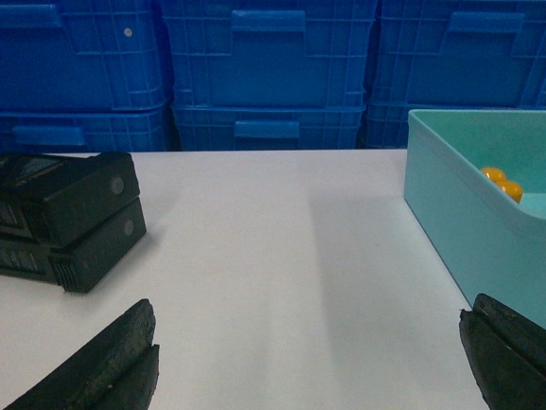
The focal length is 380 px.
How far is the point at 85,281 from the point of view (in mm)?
296

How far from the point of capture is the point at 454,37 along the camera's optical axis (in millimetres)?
570

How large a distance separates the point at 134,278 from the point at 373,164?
357 millimetres

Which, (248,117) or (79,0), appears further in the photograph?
(248,117)

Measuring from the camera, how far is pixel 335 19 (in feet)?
1.76

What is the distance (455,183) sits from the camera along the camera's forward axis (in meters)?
0.30

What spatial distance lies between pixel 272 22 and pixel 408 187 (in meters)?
0.30

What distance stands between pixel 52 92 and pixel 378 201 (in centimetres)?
48.3

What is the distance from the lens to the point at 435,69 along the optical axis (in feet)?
1.96

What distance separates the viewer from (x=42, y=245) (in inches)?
11.12

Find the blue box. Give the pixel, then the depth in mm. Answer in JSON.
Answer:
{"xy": [480, 217], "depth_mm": 261}

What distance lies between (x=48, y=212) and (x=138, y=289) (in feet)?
0.30

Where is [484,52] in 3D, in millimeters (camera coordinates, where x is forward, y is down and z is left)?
(579, -233, -322)

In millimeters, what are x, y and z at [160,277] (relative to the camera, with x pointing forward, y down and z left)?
(321, 62, 95)

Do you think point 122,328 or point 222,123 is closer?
point 122,328

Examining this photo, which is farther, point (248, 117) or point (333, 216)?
point (248, 117)

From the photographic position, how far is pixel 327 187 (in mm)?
473

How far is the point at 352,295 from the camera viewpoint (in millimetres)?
300
